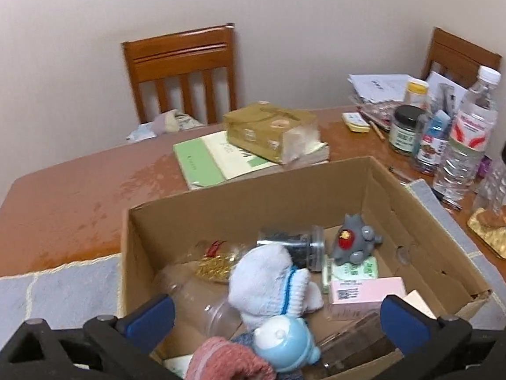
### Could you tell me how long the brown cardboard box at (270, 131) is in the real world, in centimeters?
Roughly 15.7 cm.

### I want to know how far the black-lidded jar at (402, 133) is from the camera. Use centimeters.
Roughly 55.1 cm.

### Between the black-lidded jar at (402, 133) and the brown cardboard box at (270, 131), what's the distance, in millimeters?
Just about 250 mm.

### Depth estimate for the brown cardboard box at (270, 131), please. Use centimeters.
Depth: 47.5 cm.

